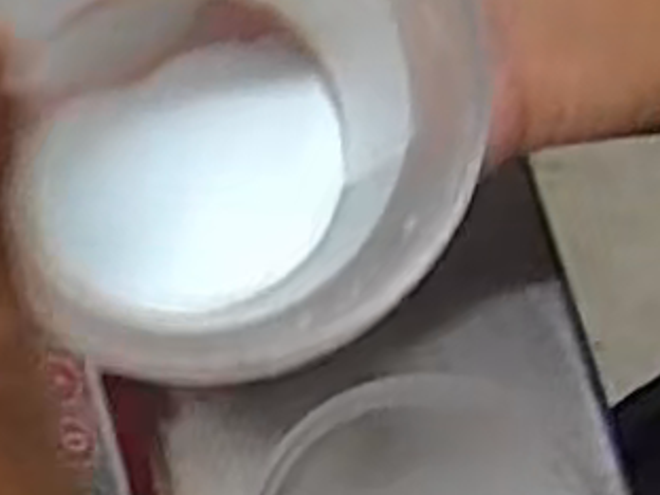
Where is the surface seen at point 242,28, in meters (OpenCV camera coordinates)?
(-0.021, -0.052, 0.350)

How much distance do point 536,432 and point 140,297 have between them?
16.6cm

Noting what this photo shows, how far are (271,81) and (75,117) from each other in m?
0.05

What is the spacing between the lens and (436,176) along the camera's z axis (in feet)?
0.90

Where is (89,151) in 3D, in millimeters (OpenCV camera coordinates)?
(-55, -23, 338)

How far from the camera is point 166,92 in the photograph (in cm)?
34.3

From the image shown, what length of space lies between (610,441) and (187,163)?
182mm

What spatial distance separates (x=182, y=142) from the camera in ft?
1.11

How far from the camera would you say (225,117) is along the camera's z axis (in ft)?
1.12

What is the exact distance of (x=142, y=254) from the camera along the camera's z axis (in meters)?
0.33

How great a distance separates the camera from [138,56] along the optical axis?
1.153 feet

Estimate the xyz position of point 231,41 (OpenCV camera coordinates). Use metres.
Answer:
(-0.023, -0.049, 0.350)

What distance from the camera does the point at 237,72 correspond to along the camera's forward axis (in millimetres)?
346

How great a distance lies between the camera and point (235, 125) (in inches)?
13.44

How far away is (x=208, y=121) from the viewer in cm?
34.2
